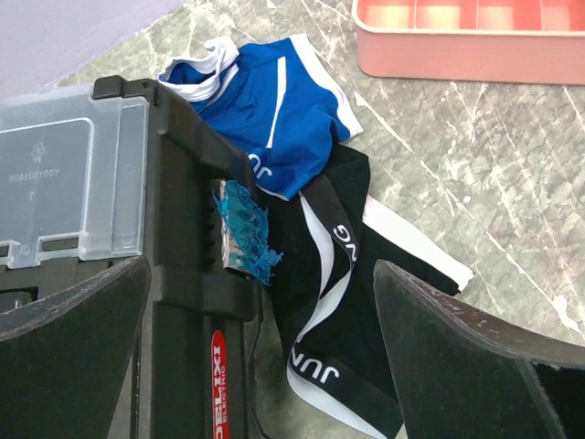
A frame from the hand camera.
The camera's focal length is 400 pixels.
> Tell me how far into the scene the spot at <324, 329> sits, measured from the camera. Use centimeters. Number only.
36.9
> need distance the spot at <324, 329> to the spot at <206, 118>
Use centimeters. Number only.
27.3
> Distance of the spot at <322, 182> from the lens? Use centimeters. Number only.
39.4
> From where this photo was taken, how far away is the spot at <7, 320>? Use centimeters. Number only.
8.4
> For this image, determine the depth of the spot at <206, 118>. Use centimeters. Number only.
46.0
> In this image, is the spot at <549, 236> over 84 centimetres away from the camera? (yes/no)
No
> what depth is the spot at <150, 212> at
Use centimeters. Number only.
22.0
